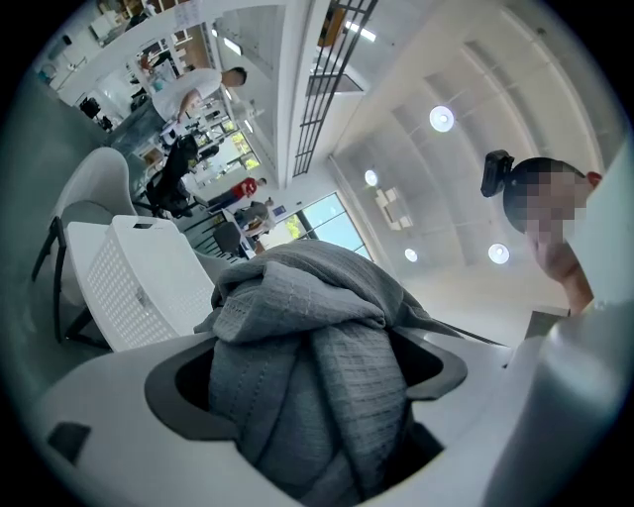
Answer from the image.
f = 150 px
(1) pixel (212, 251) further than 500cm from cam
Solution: No
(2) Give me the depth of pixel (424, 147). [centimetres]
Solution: Roughly 319.5cm.
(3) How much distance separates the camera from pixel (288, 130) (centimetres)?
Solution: Depth: 269.6cm.
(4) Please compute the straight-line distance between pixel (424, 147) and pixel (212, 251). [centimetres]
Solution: ~598.5cm
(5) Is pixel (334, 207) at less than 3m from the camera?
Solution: No
